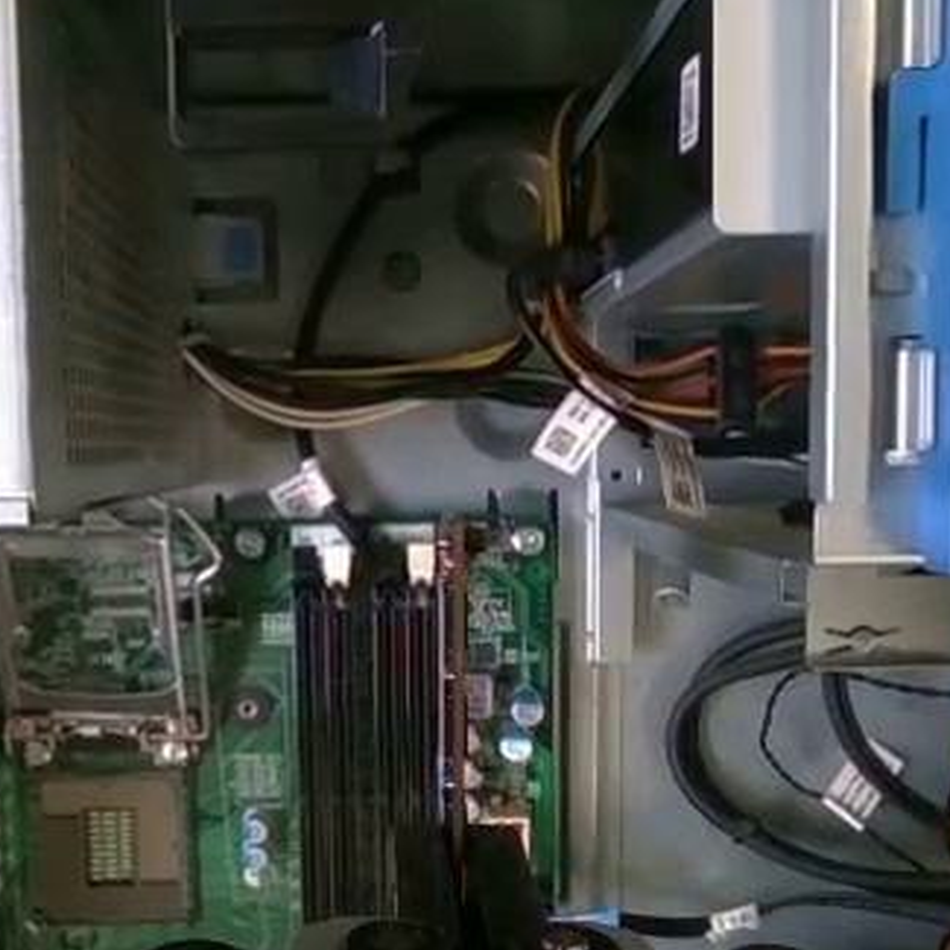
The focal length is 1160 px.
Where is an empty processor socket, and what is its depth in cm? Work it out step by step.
Pixel: (97, 825)
Opposite edges: (33, 847), (188, 847)
Apparent size = 188 − 33 = 155 px
Real size ≈ 4.1 cm
Distance from the camera = focal length × real size / apparent size = 1160 × 4.1 / 155 = 30.7 cm
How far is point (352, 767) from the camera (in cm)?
29.9
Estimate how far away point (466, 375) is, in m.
0.294
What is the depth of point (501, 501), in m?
0.307
